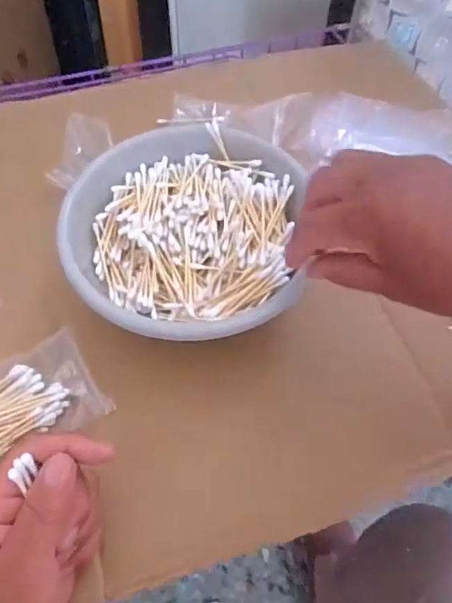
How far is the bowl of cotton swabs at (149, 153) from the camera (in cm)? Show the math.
Endpoints: (58, 215), (297, 215)
Real size ≈ 18.9 cm
Apparent size = 297 − 58 = 239 px
Focal length ≈ 470 px
Distance from the camera = focal length × real size / apparent size = 470 × 18.9 / 239 = 37.2 cm
